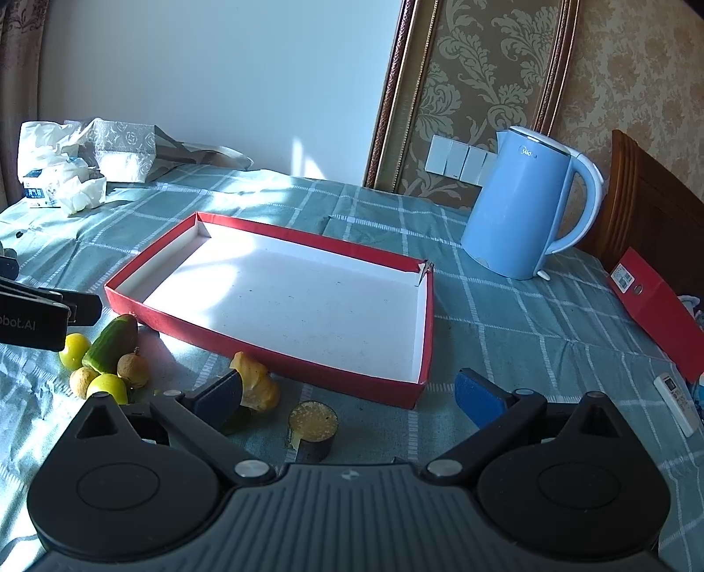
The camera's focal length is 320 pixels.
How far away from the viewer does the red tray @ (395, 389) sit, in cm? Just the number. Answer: 24.9
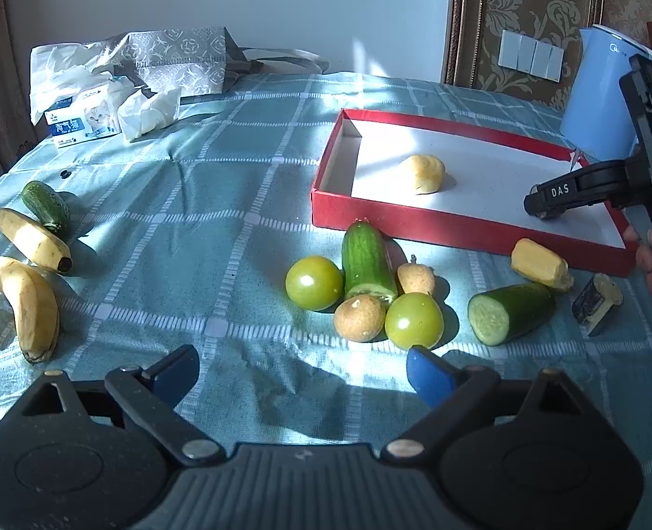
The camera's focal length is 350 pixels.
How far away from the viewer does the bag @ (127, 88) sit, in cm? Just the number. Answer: 42.8
